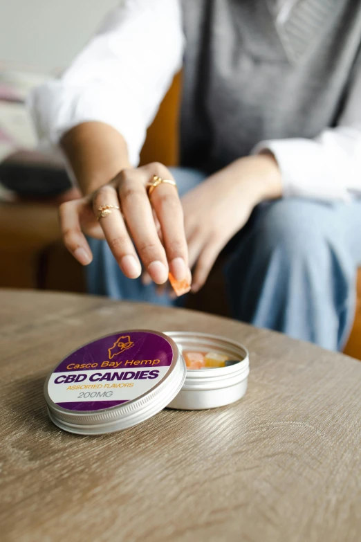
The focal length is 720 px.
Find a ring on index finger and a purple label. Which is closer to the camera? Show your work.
Ring on index finger: at (157, 183), depth ≈ 46.4 cm
Purple label: at (110, 370), depth ≈ 36.9 cm
Comparison: 36.9 < 46.4
Closer: purple label
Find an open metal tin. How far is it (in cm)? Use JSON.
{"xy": [140, 379], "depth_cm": 36.0}
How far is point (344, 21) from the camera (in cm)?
68.6
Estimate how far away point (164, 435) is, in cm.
35.5
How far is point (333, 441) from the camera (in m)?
0.355
